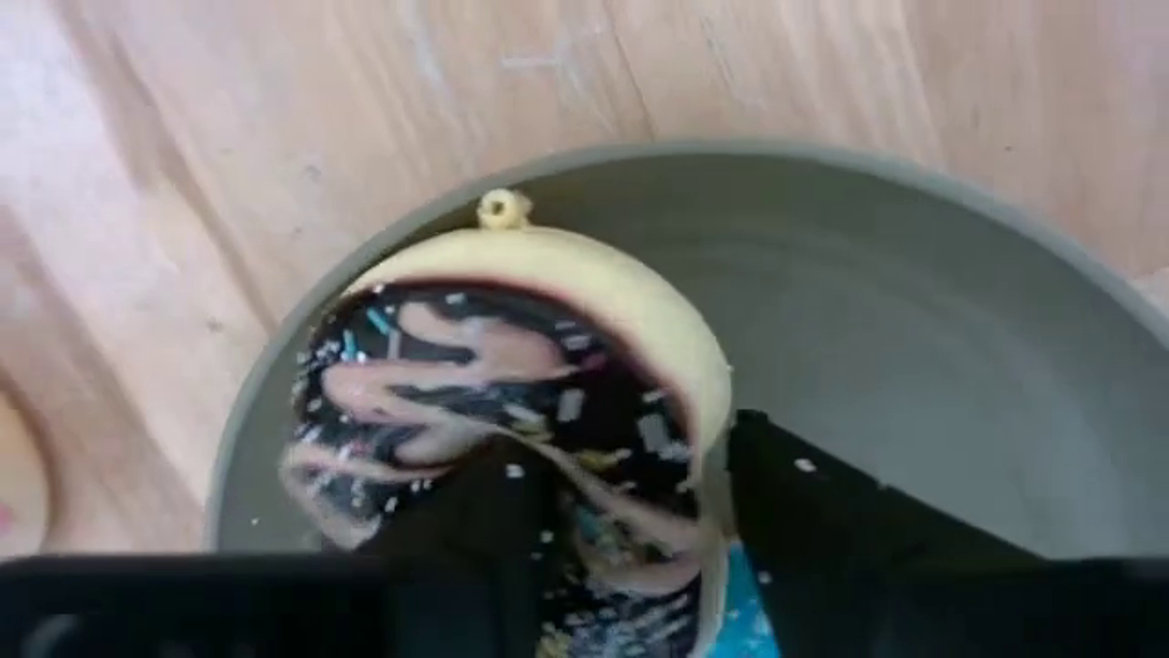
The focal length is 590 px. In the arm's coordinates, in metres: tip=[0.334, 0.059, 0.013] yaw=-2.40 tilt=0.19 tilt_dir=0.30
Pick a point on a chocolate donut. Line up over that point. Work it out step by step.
Chocolate donut: at (530, 366)
Where the gripper would land: (643, 432)
Offset right in the image: about -0.016 m
Offset up in the image: about 0.018 m
Image right, in the arm's axes = (cos(yaw), sin(yaw)) = (cos(-2.40), sin(-2.40)) = (-0.737, -0.675)
Image up, in the arm's axes = (-sin(yaw), cos(yaw)) = (0.675, -0.737)
Move = offset right * image right + offset up * image up = -0.016 * (-0.737, -0.675) + 0.018 * (0.675, -0.737) = (0.024, -0.002) m
Target = tip + move = (0.334, 0.059) + (0.024, -0.002) = (0.358, 0.057) m
Length of the move = sqrt(0.024^2 + (-0.002)^2) = 0.024 m
Lined up already (within 0.02 m)? 0.024 >= 0.02, so no
